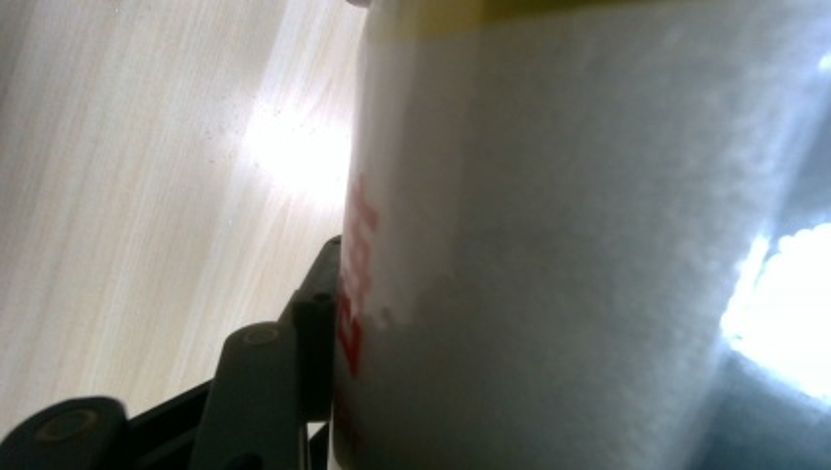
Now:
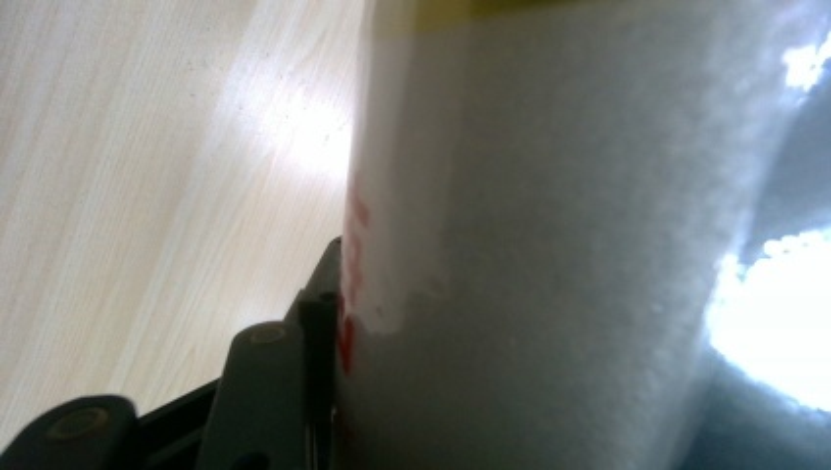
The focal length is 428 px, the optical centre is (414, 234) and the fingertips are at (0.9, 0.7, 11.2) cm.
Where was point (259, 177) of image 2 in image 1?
[277, 228]
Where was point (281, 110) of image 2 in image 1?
[294, 161]
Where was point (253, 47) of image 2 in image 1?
[266, 107]
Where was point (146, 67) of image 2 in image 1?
[167, 143]
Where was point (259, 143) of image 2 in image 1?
[275, 196]
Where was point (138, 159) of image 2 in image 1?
[162, 231]
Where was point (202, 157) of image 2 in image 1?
[223, 219]
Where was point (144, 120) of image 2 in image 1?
[168, 193]
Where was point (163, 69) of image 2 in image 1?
[184, 142]
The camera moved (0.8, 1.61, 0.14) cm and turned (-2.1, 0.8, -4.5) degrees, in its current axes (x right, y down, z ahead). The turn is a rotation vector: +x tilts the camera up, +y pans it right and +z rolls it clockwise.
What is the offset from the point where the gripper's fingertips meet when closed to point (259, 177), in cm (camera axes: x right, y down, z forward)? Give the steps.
Match in image 1: (277, 228)
Lens distortion: small
With the camera's turn undone = (277, 228) rotated by (2.1, -0.8, 4.5) degrees = (272, 201)
Disparity in y = 201 − 177 = 24 px
Pixels from centre = 201 − 234 = -33 px
Depth = (focal length × move down − pixels from centre × move ahead) / disparity = (428 × 1.61 − (-33) × 0.14) / 24 = (689.08 − (-4.62)) / 24 = 693.7 / 24 = 28.9 cm
Right of the camera = (x − centre x) × depth / focal length = (259 − 414) × 28.9 / 428 = -10.5 cm
Down from the camera = (y − centre y) × depth / focal length = (177 − 234) × 28.9 / 428 = -3.8 cm
Offset = (right, down, depth) − fingertips = (-10.5, -3.8, 28.9) − (0.9, 0.7, 11.2) = (-11.4, -4.5, 17.7) cm
Would the fingertips close on that exact spot? no
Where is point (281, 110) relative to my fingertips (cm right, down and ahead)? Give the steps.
Match in image 1: (294, 161)
Lens distortion: small
With the camera's turn undone = (294, 161) rotated by (2.1, -0.8, 4.5) degrees = (293, 135)
Disparity in y = 135 − 110 = 25 px
Pixels from centre = 135 − 234 = -99 px
Depth = (focal length × move down − pixels from centre × move ahead) / disparity = (428 × 1.61 − (-99) × 0.14) / 25 = (689.08 − (-13.86)) / 25 = 702.94 / 25 = 28.1 cm
Right of the camera = (x − centre x) × depth / focal length = (281 − 414) × 28.1 / 428 = -8.7 cm
Down from the camera = (y − centre y) × depth / focal length = (110 − 234) × 28.1 / 428 = -8.1 cm
Offset = (right, down, depth) − fingertips = (-8.7, -8.1, 28.1) − (0.9, 0.7, 11.2) = (-9.6, -8.8, 16.9) cm
Would the fingertips close on that exact spot? no
